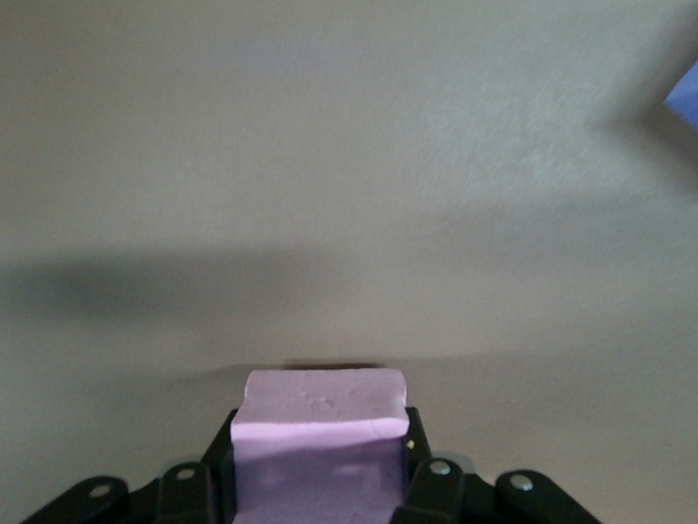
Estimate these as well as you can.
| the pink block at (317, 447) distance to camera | 131 millimetres. |
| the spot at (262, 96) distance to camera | 192 millimetres. |
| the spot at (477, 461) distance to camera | 214 millimetres. |
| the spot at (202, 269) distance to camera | 202 millimetres. |
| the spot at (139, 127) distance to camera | 194 millimetres. |
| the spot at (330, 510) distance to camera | 135 millimetres. |
